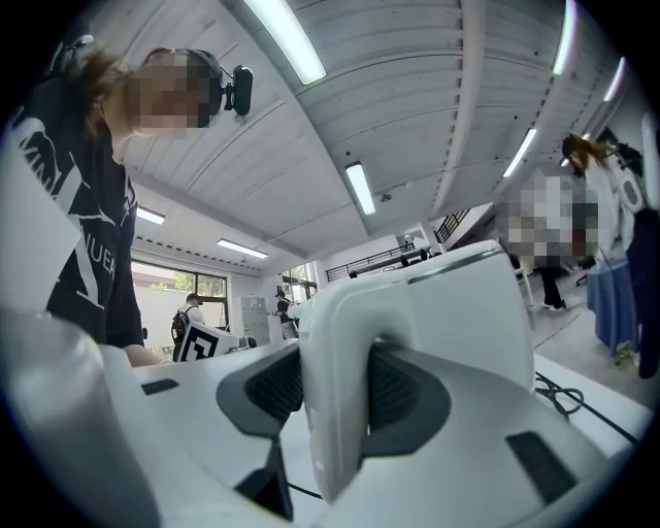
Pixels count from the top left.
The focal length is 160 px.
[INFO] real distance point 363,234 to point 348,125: 8.8 ft
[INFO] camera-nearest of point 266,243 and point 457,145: point 457,145
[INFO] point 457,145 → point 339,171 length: 5.9 ft
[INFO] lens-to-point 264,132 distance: 4.2 ft
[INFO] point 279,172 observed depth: 6.0 ft
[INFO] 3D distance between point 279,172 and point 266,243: 6.0 ft
